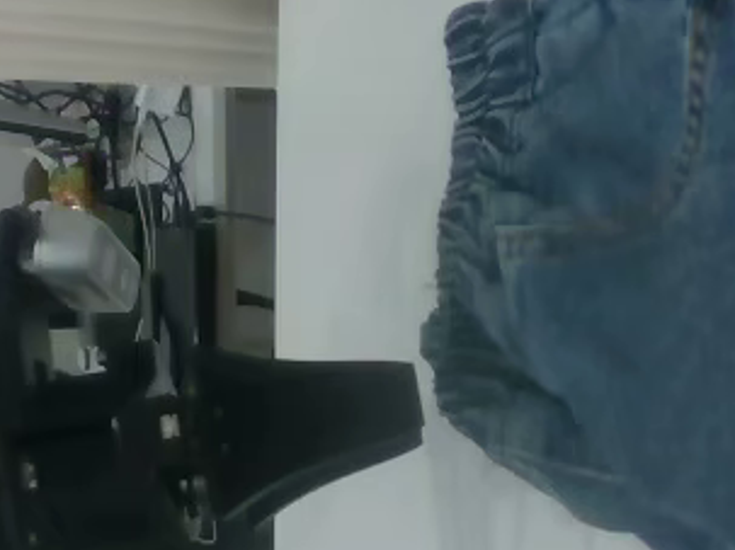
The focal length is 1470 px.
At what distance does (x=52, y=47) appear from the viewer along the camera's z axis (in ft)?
2.686

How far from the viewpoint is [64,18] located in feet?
2.678

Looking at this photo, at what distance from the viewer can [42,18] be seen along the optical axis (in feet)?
2.665

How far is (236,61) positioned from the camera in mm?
867

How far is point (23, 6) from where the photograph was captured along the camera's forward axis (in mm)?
809

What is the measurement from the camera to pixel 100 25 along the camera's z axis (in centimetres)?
82.4
